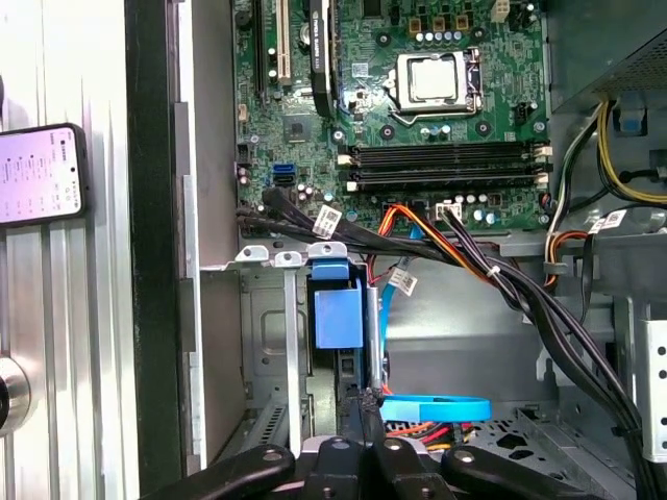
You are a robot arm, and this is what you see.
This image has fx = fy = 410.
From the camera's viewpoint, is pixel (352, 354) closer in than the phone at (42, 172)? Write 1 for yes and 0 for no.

1

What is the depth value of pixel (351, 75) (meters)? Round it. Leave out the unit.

0.33

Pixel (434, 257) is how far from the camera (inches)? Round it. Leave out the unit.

11

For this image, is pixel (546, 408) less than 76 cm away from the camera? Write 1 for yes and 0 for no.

1

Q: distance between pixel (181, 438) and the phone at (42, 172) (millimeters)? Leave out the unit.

284

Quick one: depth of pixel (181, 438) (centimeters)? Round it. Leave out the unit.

17

